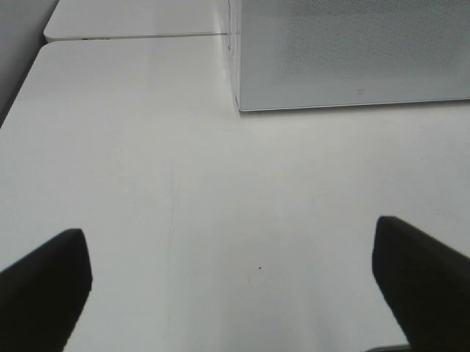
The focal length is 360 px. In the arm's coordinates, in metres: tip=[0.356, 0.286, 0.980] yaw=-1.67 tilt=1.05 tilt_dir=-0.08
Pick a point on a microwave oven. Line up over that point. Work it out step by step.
Microwave oven: at (301, 53)
Spot straight below the gripper: below the picture
Gap right in the picture ≈ 0.085 m
Gap up in the picture ≈ 0.348 m
Picture right, in the arm's axes = (cos(yaw), sin(yaw)) = (cos(-1.67), sin(-1.67)) = (-0.099, -0.995)
Picture up, in the arm's axes = (-sin(yaw), cos(yaw)) = (0.995, -0.099)
Move = gap right × picture right + gap up × picture up = 0.085 × (-0.099, -0.995) + 0.348 × (0.995, -0.099) = (0.338, -0.119) m
Goal = tip + move = (0.356, 0.286) + (0.338, -0.119) = (0.694, 0.167) m
Length of the move = √(0.338² + (-0.119)²) = 0.358 m
Lined up to begin with (within 0.02 m)? 0.358 ≥ 0.02, so no
